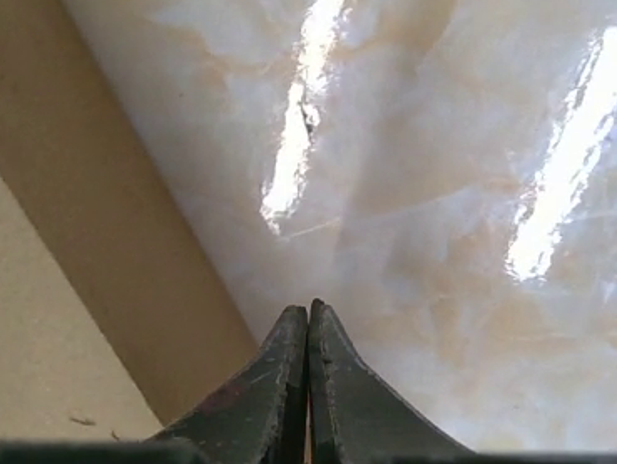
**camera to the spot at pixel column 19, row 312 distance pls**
About 13.9 centimeters.

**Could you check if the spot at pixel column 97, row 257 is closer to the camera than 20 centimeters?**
Yes.

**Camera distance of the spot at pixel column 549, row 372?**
About 17.9 centimeters.

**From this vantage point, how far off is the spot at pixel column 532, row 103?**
About 15.2 centimeters.

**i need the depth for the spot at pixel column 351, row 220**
About 17.2 centimeters.

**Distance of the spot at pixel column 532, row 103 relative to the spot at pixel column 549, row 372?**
About 7.5 centimeters.

